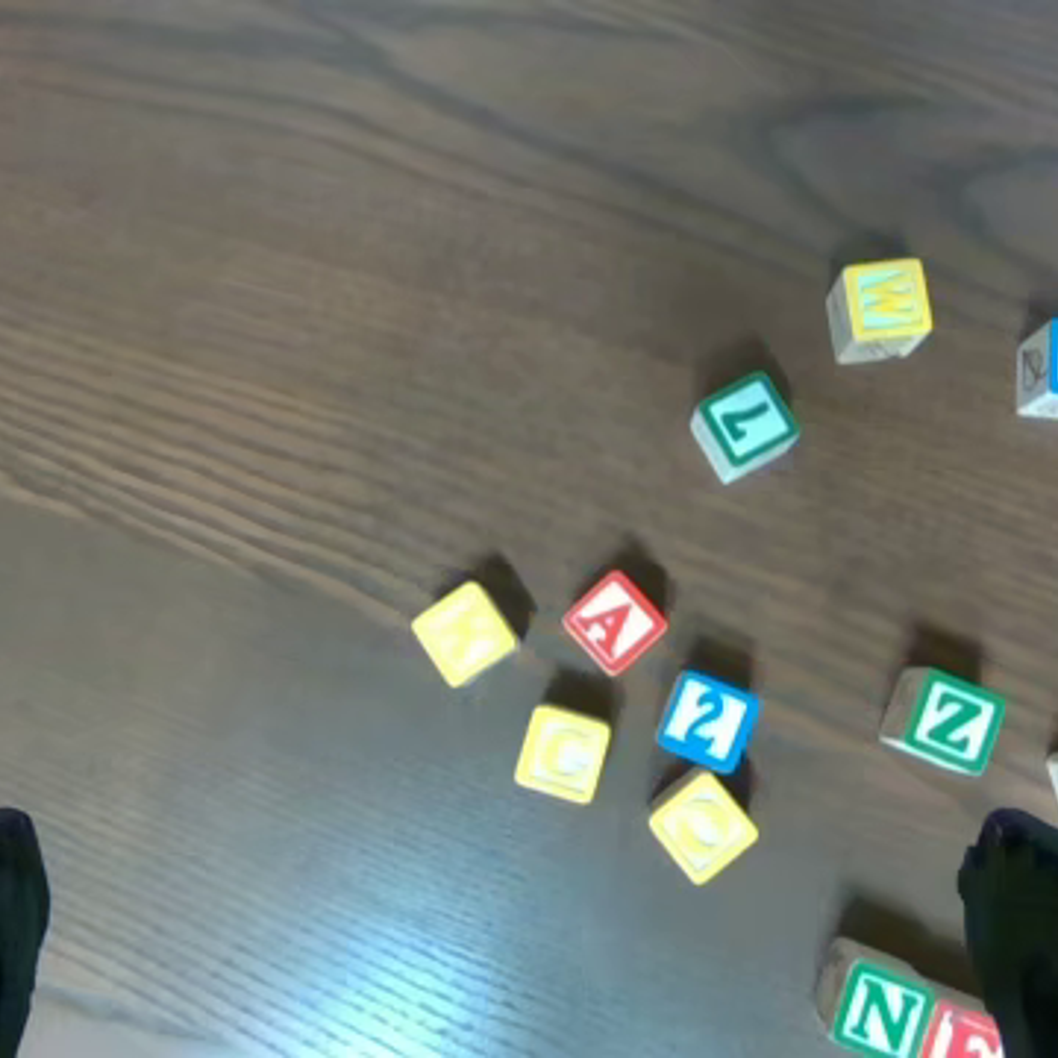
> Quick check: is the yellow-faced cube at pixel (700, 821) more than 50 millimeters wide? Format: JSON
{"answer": false}
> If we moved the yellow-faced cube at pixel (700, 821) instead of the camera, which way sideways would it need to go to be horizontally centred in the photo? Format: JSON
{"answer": "left"}
